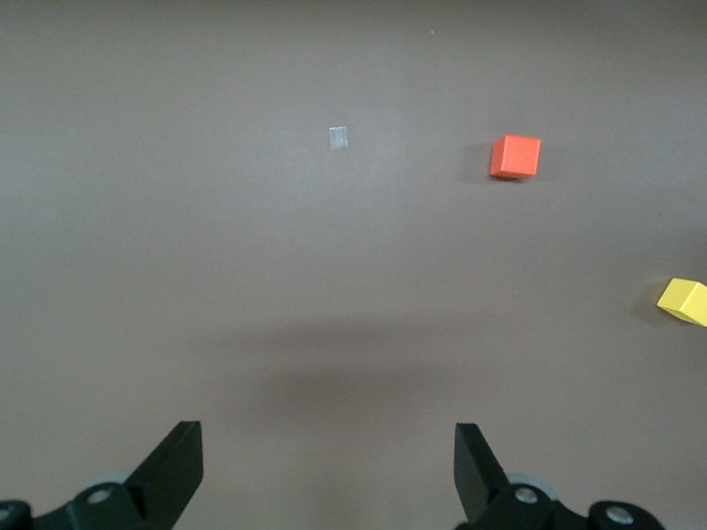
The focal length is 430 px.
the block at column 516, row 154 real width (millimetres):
61
